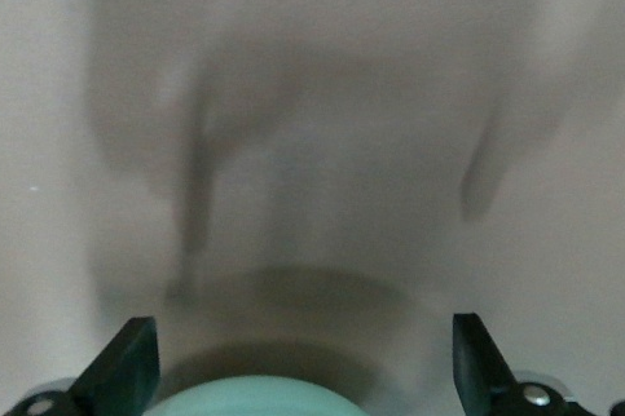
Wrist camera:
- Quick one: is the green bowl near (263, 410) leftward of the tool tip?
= Yes.
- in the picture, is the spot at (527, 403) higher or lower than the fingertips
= Lower.
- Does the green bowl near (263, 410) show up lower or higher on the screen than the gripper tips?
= Lower.
